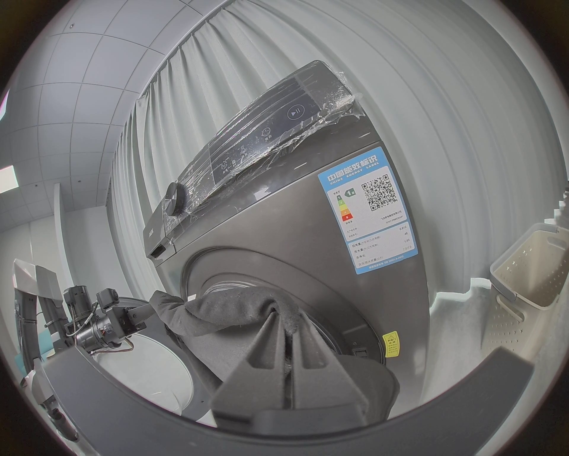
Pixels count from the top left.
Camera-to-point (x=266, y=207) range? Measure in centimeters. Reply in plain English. The z-distance from the camera to point (x=266, y=207) is 17.8 centimetres.
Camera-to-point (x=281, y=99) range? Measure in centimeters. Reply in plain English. The z-distance from the camera to point (x=281, y=99) is 14.1 centimetres.
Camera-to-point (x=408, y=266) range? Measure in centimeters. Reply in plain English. The z-distance from the camera to point (x=408, y=266) is 12.9 centimetres.
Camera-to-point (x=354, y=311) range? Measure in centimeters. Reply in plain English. The z-distance from the camera to point (x=354, y=311) is 16.5 centimetres.
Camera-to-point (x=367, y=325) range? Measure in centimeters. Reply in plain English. The z-distance from the camera to point (x=367, y=325) is 16.1 centimetres.
